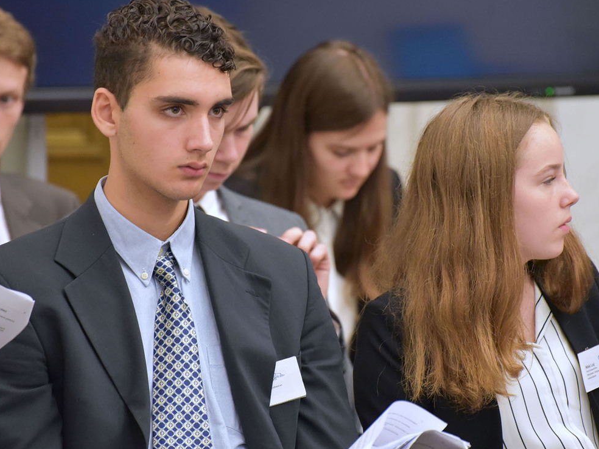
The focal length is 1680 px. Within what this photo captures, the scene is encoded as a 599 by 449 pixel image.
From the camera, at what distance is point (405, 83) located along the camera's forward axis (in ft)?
23.5

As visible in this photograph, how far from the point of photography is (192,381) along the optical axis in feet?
11.3

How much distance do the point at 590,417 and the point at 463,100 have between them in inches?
34.6

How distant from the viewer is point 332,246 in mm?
6448

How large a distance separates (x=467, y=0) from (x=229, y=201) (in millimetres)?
2076

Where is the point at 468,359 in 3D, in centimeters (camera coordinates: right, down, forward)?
(40, 32, 396)

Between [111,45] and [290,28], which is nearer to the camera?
[111,45]

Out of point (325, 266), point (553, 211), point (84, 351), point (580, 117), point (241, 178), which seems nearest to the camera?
point (84, 351)

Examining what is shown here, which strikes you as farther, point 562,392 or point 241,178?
point 241,178

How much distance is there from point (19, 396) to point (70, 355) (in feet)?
0.42

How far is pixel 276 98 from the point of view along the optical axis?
21.1ft

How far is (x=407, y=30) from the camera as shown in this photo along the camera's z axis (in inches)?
279

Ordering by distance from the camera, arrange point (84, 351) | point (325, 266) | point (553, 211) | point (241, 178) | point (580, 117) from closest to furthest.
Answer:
1. point (84, 351)
2. point (553, 211)
3. point (325, 266)
4. point (241, 178)
5. point (580, 117)

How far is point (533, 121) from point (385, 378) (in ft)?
2.44

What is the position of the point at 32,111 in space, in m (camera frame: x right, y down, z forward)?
(-1.02, -0.43, 6.45)

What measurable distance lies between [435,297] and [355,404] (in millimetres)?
380

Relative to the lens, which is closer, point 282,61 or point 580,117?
point 282,61

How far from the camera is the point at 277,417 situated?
3.60m

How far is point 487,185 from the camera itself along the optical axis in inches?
161

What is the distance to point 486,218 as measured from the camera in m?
4.11

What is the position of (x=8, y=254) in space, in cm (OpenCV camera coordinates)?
(-57, 6, 330)

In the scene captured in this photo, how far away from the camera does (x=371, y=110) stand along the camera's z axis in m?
6.09

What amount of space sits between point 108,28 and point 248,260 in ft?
2.06
